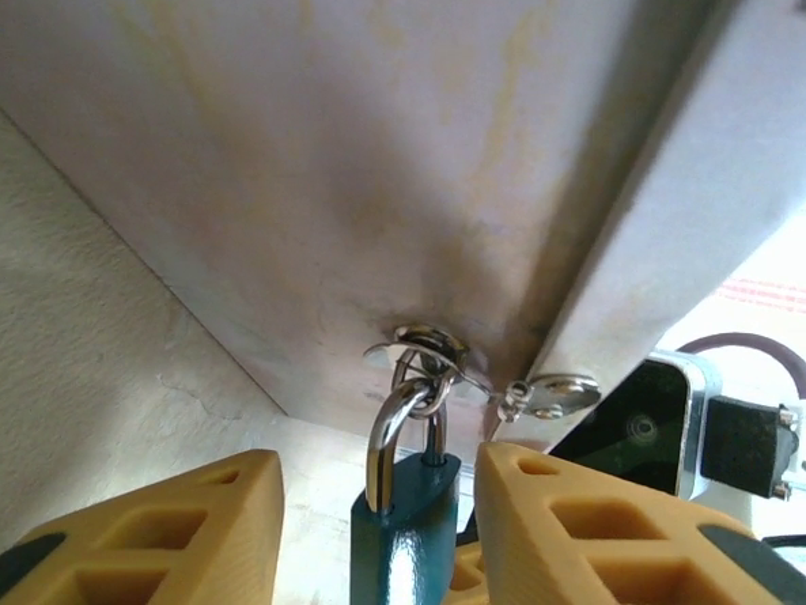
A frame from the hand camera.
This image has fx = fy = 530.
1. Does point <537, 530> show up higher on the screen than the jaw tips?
no
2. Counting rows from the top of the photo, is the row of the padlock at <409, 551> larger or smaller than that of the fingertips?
larger
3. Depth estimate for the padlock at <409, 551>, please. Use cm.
8.4
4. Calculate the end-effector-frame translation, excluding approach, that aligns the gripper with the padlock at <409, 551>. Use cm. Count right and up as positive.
[+0.6, -0.4]
